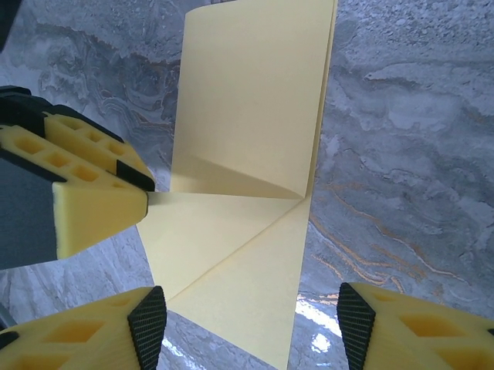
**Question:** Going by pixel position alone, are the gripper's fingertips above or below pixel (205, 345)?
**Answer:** above

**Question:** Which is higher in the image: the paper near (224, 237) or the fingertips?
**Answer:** the paper near (224, 237)

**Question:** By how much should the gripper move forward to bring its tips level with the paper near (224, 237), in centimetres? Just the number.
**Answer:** 7.6

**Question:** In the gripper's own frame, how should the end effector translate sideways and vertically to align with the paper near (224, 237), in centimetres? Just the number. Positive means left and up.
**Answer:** (1.5, -3.0)

